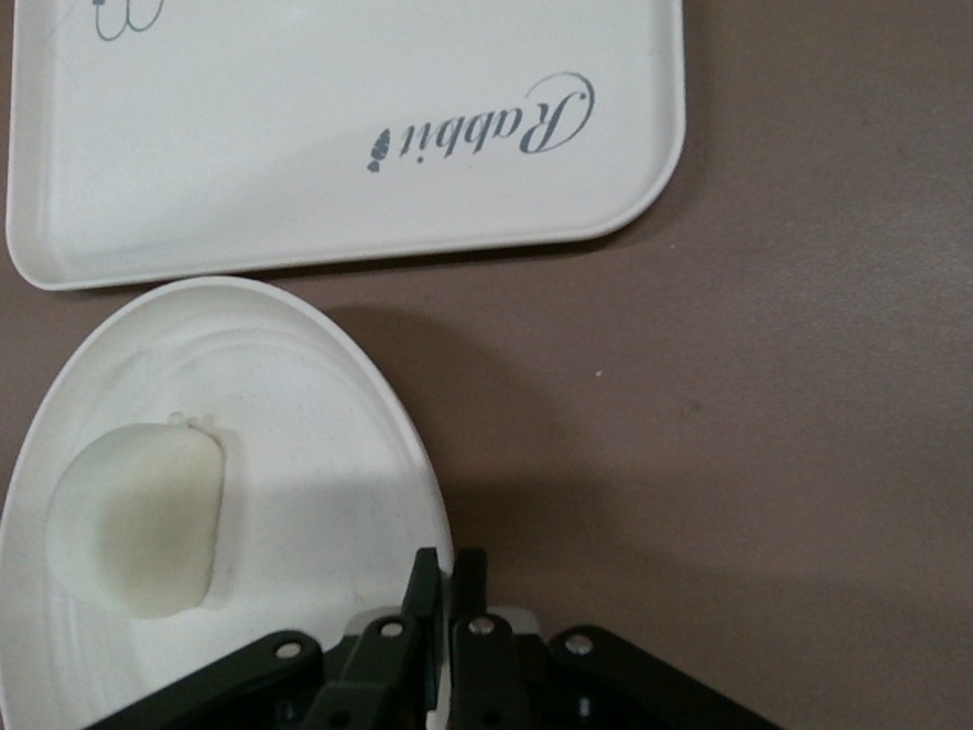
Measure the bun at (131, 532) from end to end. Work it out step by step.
Actual size ≈ 6.0 cm
Edges: (121, 613), (145, 423)
Size in the image = √((145 - 121)² + (613 - 423)²) = 192 px
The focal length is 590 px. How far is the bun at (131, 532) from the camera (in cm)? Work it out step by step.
Depth = focal length × actual size / size in the image = 590 × 6.0 / 192 = 18.4 cm
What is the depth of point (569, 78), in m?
0.20
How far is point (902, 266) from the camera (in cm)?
16.7
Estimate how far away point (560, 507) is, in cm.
19.3
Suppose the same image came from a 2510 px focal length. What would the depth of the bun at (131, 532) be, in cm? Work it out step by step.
Depth = focal length × actual size / size in the image = 2510 × 6.0 / 192 = 78.4 cm
